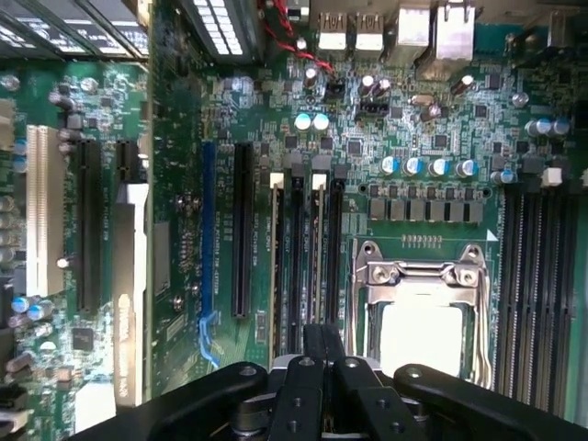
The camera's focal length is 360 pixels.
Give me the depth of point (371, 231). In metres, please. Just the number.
0.193
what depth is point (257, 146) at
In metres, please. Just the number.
0.192
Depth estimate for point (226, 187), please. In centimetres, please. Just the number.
19.3
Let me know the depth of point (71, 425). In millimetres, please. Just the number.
198
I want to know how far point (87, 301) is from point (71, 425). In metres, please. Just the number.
0.074
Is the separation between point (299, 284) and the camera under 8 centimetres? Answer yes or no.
No
